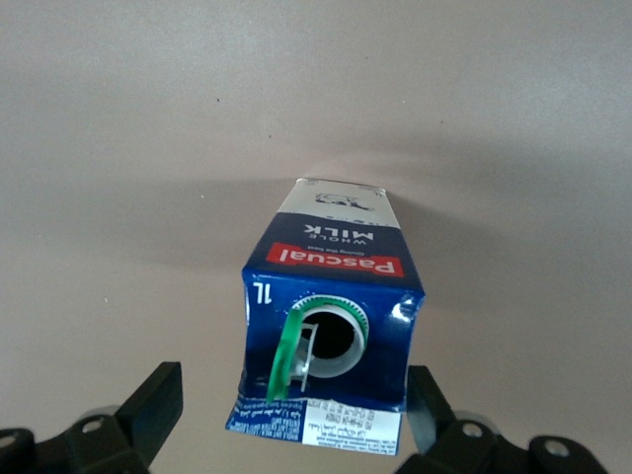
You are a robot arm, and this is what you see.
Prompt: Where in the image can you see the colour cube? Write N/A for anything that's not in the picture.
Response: N/A

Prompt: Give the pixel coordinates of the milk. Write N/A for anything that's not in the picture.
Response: (331,316)

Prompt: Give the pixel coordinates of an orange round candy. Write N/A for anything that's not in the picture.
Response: N/A

